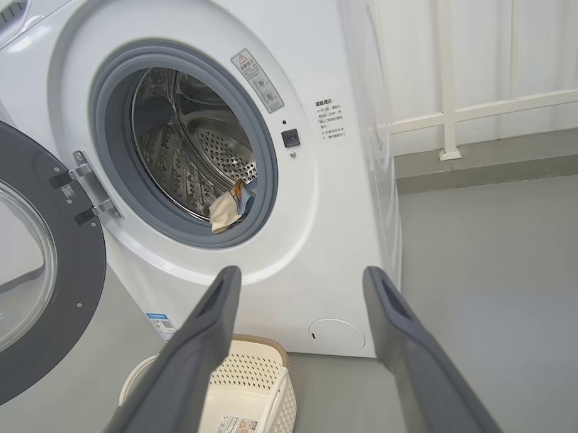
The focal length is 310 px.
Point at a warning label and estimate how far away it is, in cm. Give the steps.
Position in the image: (243, 60)
Endpoints: (238, 54), (278, 108)
Size in the image = √((278 − 238)² + (108 − 54)²) = 67 px
Real size ≈ 7.7 cm
Depth = focal length × real size / size in the image = 310 × 7.7 / 67 = 35.6 cm
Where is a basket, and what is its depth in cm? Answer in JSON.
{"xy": [249, 405], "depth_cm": 56.2}
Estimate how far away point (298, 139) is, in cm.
39.1
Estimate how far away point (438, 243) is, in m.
0.819
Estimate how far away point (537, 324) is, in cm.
54.4
